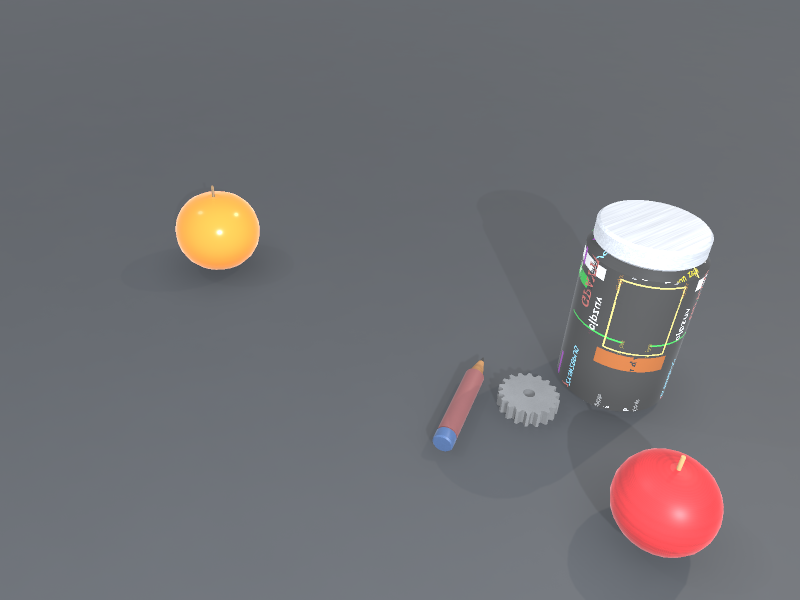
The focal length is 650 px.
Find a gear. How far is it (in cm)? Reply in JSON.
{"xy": [528, 399], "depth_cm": 47.2}
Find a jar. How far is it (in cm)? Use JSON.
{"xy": [633, 303], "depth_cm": 42.3}
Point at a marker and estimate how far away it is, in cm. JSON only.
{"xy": [459, 408], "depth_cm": 45.9}
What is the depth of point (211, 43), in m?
1.293
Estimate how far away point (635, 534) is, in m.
0.367
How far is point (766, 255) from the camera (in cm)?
68.2
